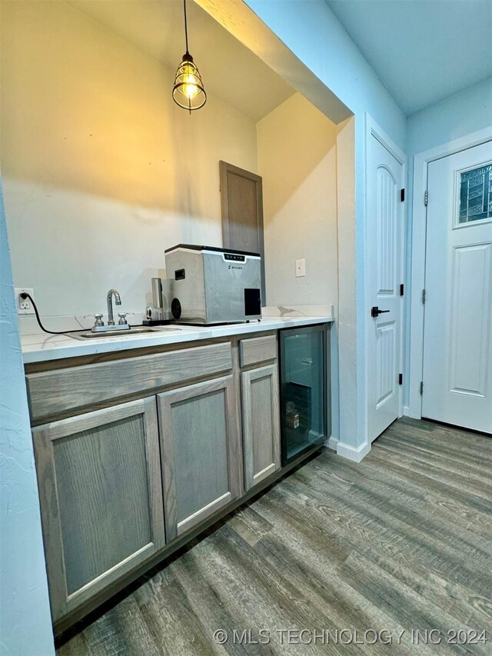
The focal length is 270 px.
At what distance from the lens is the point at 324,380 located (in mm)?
1712

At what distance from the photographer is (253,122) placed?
2.10 metres

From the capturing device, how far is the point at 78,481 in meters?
0.79

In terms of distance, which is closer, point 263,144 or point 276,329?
point 276,329

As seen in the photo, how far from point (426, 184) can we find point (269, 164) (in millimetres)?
1188

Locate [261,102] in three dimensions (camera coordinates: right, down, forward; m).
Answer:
(0.11, -1.60, 1.92)

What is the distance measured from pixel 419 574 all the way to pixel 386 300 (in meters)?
1.49

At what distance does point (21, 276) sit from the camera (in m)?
1.20

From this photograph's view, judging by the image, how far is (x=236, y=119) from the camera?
1.99 meters

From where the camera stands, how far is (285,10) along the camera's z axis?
1.06 meters

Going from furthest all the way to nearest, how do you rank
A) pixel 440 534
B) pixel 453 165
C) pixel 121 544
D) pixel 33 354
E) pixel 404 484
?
pixel 453 165
pixel 404 484
pixel 440 534
pixel 121 544
pixel 33 354

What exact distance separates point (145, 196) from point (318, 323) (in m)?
1.25

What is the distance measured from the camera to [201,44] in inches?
57.7

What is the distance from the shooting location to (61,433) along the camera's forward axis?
75cm

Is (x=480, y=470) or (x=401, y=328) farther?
(x=401, y=328)

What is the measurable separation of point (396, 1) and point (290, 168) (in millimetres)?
844

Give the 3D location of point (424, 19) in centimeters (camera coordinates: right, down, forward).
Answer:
(88, -152, 133)

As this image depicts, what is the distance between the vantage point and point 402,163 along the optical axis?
80.2 inches

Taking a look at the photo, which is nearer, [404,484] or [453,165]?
[404,484]

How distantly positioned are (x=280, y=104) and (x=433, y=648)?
2780 millimetres

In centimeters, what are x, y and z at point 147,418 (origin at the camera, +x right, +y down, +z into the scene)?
(-34, 31, 92)

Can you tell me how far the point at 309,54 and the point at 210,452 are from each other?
5.74 feet

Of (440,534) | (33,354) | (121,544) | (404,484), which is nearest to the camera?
(33,354)
